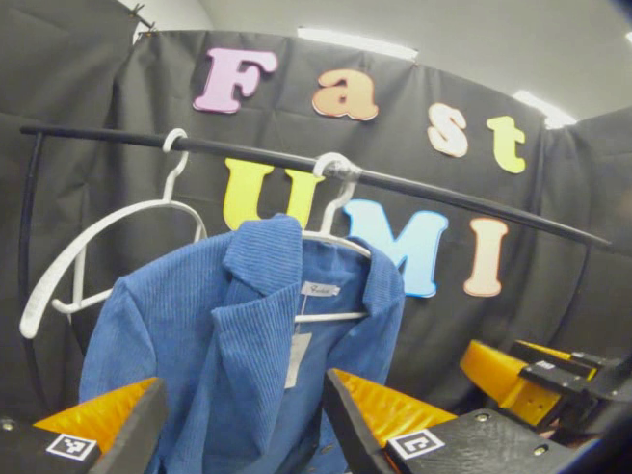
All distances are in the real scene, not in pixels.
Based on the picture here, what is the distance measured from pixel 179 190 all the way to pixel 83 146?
43.3cm

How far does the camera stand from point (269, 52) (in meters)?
1.00

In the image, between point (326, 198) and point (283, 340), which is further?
point (326, 198)

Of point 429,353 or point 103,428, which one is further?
point 429,353

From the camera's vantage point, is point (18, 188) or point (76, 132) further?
point (18, 188)

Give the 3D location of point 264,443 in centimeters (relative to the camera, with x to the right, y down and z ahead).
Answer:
(-3.7, 26.1, 26.6)

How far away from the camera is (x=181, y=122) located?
3.195ft

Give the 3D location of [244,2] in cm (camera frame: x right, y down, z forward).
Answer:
(-45.3, -234.6, 191.3)

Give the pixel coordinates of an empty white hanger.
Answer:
(101, 254)

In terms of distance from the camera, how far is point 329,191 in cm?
98.6

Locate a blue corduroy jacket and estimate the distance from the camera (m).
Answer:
(236, 351), 0.233 m

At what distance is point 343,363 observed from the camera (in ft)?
1.26

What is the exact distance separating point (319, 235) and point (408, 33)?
2.89 m

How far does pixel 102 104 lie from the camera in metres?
0.88

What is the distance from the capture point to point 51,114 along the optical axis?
659 mm

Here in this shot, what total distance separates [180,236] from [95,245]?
0.34 m

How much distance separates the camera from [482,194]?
908mm

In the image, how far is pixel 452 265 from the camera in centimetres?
93.1

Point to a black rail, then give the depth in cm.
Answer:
[294,163], 32.3 cm

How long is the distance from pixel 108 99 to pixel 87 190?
443mm
